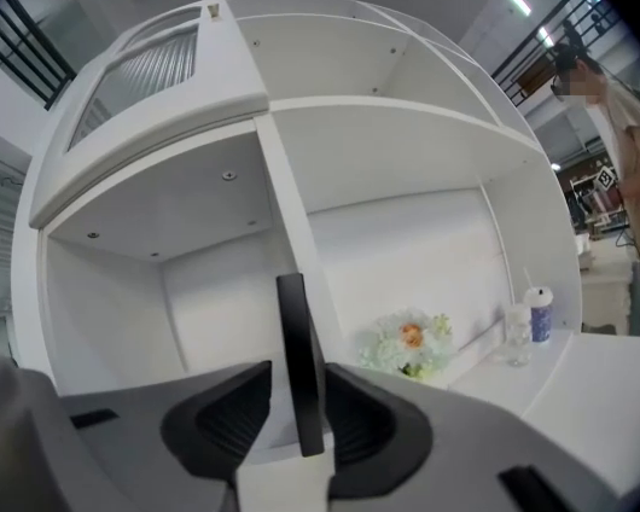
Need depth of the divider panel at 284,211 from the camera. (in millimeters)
approximately 111 millimeters

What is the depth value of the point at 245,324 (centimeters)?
approximately 31.1 centimeters

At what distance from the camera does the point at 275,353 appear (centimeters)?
approximately 30.9 centimeters

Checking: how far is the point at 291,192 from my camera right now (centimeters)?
approximately 11.5 centimeters

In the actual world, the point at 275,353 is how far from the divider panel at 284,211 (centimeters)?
approximately 29.6 centimeters

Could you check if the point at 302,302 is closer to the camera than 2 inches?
no

